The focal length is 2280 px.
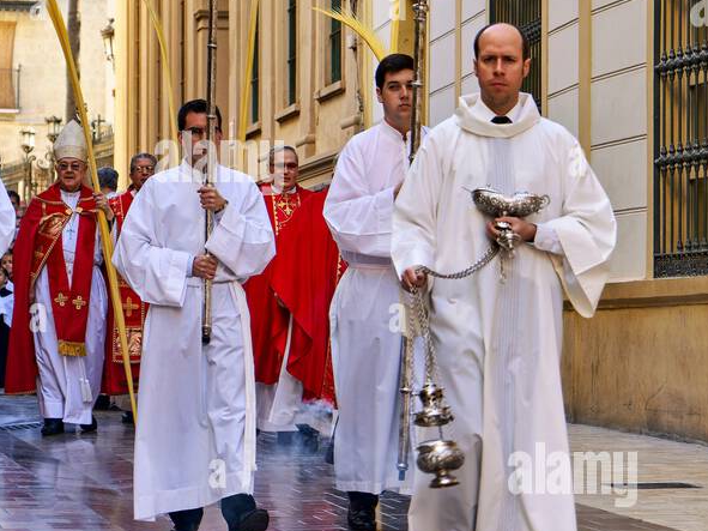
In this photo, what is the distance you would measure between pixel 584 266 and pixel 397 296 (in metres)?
2.68

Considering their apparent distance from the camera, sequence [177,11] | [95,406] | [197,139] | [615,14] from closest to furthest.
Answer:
[197,139]
[615,14]
[95,406]
[177,11]

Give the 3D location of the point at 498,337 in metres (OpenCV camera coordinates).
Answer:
(0.48, 0.24, 7.64)

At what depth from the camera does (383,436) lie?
33.1ft

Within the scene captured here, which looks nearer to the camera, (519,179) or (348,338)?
(519,179)

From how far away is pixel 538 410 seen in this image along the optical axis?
7.56 m

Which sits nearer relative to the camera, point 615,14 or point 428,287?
point 428,287

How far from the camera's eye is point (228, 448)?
9.54 m

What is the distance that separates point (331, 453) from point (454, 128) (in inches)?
256

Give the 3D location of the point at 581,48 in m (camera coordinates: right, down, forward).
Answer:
(1.65, -1.57, 16.63)

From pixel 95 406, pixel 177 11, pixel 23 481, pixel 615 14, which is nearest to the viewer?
pixel 23 481

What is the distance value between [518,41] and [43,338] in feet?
30.3

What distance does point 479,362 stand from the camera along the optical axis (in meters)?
7.60

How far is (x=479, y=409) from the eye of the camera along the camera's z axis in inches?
298

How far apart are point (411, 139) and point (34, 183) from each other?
3453 centimetres

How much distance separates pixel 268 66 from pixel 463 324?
76.1 ft

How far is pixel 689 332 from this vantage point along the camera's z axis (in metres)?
14.2

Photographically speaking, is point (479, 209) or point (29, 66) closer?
point (479, 209)

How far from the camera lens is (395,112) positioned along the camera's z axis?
1037 cm

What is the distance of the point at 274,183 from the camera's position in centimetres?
1524

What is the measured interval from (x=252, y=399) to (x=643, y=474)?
3.13 m

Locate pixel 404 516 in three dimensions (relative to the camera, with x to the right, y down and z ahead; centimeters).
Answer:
(23, 115, 1053)

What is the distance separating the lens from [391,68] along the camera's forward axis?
10293 mm
